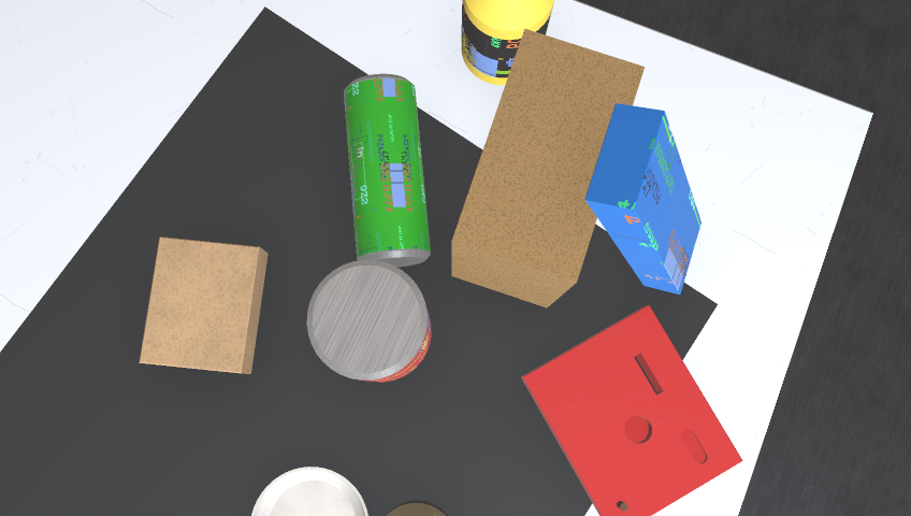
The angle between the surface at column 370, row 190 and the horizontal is 26°.
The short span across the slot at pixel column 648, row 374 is 0.6cm.
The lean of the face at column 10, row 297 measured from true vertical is 90°.
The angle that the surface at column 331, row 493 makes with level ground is 0°.
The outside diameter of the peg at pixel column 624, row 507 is 0.5cm.
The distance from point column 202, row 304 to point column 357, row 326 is 14.5cm.
